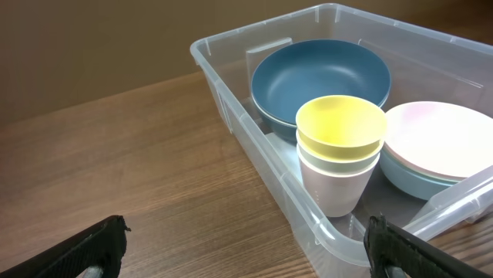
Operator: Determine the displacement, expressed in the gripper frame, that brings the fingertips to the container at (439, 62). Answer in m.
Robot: 0.234 m right / 0.023 m up / 0.240 m forward
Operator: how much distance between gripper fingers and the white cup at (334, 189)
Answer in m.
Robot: 0.158 m
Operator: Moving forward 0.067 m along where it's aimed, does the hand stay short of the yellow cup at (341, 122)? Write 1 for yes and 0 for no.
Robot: 1
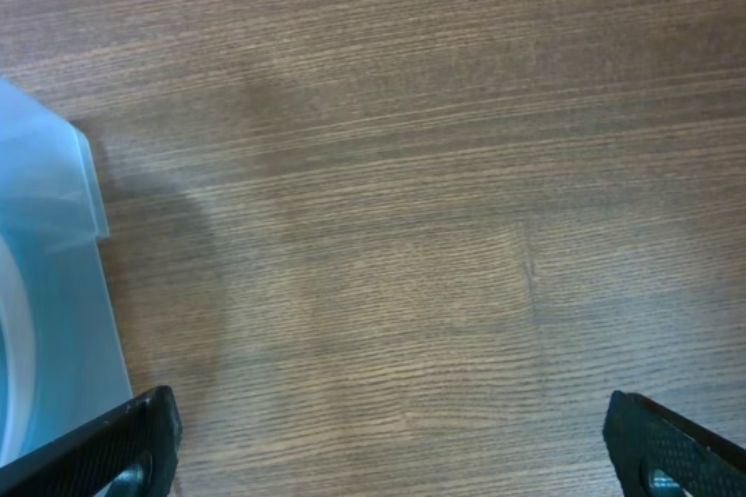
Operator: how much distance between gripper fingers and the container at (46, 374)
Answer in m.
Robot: 0.164 m
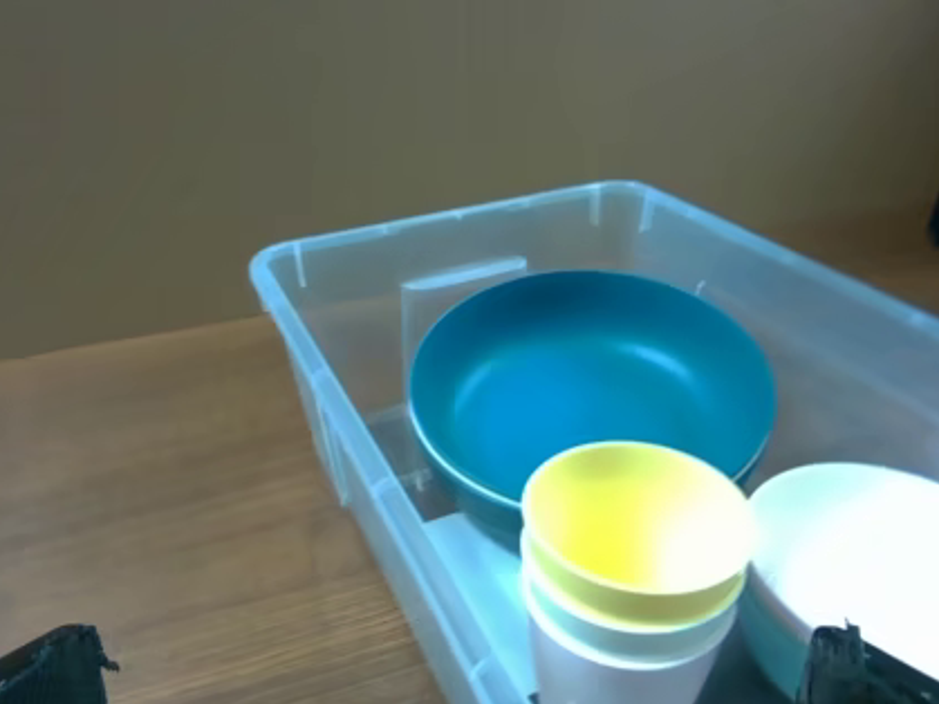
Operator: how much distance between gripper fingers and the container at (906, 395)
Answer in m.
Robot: 0.331 m
